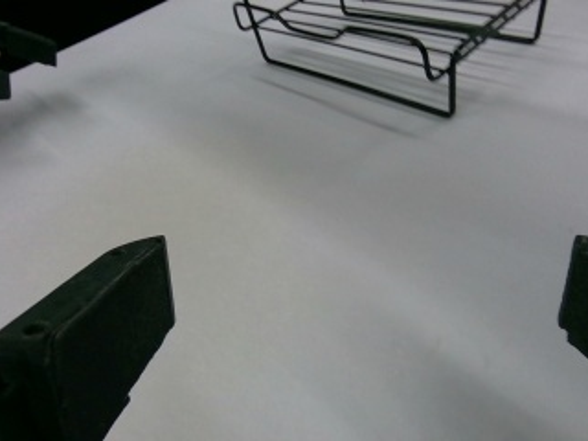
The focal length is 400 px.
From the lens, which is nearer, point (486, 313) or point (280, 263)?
point (486, 313)

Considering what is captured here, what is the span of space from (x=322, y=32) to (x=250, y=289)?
0.958 feet

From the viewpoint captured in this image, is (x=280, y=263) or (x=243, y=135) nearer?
(x=280, y=263)

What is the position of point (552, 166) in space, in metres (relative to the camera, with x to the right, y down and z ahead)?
(0.132, -0.028, 0.193)

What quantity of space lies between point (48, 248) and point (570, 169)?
30.2cm

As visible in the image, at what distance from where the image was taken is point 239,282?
19.8cm

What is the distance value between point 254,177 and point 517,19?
25.3 cm

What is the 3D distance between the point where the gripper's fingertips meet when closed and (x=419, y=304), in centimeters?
6.8

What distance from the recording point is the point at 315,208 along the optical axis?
220 millimetres

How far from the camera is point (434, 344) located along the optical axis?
14.9 centimetres

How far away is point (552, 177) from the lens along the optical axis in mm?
188

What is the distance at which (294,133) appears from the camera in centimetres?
27.7

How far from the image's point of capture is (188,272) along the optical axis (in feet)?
0.696

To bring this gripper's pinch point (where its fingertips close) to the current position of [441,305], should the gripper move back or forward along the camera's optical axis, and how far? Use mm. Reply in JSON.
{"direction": "forward", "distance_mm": 48}

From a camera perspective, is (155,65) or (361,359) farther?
(155,65)

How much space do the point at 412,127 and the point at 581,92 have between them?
0.103m

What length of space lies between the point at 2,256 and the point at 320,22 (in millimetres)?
337

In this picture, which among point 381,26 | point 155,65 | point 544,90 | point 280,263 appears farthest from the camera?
point 155,65

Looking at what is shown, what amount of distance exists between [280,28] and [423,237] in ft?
1.070

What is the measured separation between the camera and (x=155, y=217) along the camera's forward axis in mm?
252

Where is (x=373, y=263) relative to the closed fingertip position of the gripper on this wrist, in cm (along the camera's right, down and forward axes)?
(1.9, 1.4, 7.2)

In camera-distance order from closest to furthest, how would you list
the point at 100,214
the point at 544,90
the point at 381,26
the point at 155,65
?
the point at 544,90 → the point at 100,214 → the point at 381,26 → the point at 155,65

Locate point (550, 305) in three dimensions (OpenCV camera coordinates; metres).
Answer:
(0.099, 0.033, 0.146)

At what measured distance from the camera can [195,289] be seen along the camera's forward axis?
0.203 metres

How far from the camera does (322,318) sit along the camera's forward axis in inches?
6.74

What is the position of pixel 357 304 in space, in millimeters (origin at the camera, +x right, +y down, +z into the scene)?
(28, 36, 171)

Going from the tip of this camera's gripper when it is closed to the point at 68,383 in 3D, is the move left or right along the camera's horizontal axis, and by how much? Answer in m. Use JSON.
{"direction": "left", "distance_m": 0.052}
